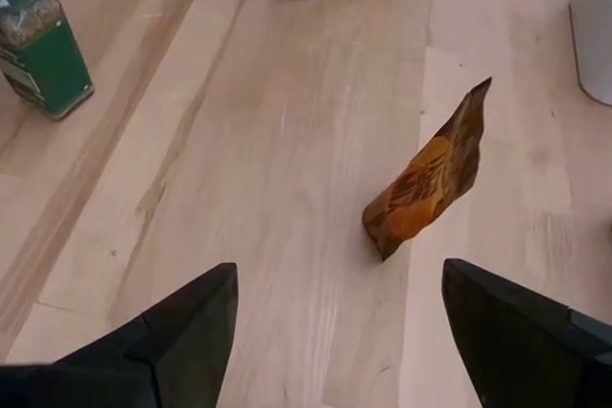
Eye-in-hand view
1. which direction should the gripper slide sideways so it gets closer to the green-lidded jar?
left
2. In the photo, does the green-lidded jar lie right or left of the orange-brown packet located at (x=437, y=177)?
left
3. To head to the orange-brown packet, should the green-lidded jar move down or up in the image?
down
